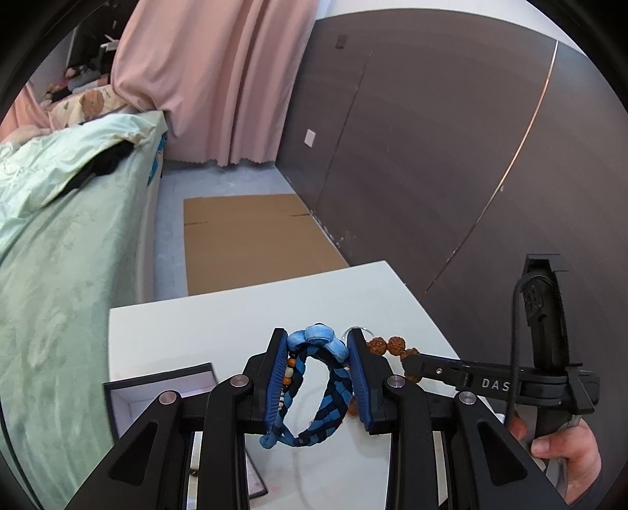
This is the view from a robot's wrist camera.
In camera coordinates, the spot at pixel (x=301, y=459) has a depth of 18.1 cm.
The distance between the lens and the spot at pixel (x=269, y=226) is 114.8 cm.
The spot at pixel (x=333, y=163) sits 107.8 cm from the camera.
Going straight from the spot at pixel (x=158, y=146) to the spot at pixel (x=301, y=459) covers 127.1 cm.
Of the spot at pixel (x=319, y=125) and the spot at pixel (x=158, y=146), the one sitting further away is the spot at pixel (x=319, y=125).
